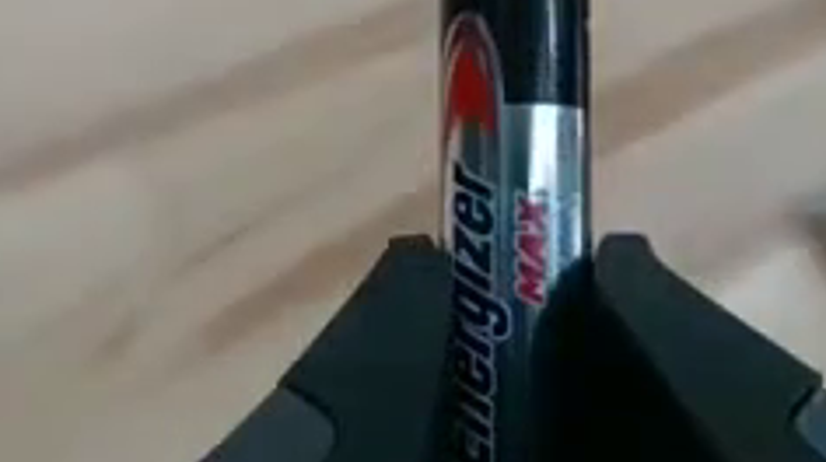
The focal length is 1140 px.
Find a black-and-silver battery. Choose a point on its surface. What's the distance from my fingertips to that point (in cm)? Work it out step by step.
Where the fingertips would meet: at (529, 302), depth ~ 11.0 cm
Black-and-silver battery: at (512, 218), depth ~ 9.4 cm
Forward = object depth - fingertip depth = 9.4 - 11.0 = -1.6 cm
Right of the fingertips ~ -0.3 cm
Down from the fingertips ~ -1.0 cm
Distance = sqrt(forward**2 + right**2 + down**2) = sqrt((-1.6)**2 + (-0.3)**2 + (-1.0)**2) = 1.9 cm
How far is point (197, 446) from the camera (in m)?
0.21
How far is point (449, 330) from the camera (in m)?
0.09
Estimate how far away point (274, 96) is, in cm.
24.4
